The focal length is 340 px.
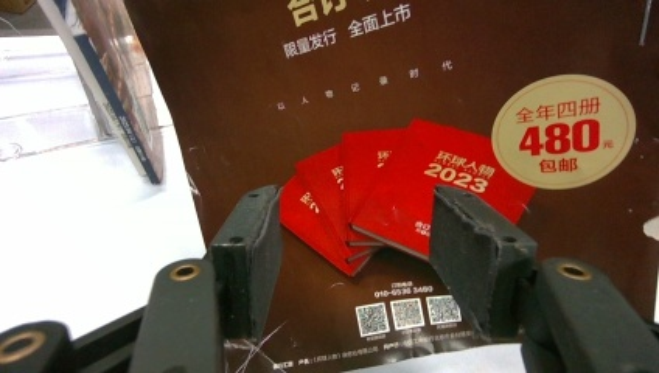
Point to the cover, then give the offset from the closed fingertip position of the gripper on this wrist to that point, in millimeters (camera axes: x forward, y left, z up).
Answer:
[404,94], offset (46, -26, 50)

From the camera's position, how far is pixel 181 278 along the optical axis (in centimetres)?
6.4

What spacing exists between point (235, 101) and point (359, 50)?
71 millimetres

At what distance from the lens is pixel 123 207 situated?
23.6 centimetres

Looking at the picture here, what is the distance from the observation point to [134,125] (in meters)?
0.207

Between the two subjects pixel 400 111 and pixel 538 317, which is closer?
pixel 538 317

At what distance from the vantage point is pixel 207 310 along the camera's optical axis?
0.056 m

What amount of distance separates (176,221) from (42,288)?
81 millimetres

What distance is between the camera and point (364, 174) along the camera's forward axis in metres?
0.172

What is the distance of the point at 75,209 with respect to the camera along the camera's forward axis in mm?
227

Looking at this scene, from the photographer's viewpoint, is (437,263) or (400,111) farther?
(400,111)

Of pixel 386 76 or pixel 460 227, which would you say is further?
pixel 386 76

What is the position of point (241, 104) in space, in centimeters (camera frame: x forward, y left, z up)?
(17.9, 4.6, 4.4)

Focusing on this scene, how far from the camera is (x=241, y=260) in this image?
0.068m

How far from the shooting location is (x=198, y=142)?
0.195 meters

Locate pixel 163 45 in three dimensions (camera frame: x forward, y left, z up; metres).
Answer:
(0.178, 0.087, 0.075)

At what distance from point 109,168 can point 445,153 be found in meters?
0.242

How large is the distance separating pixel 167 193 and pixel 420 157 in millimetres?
188
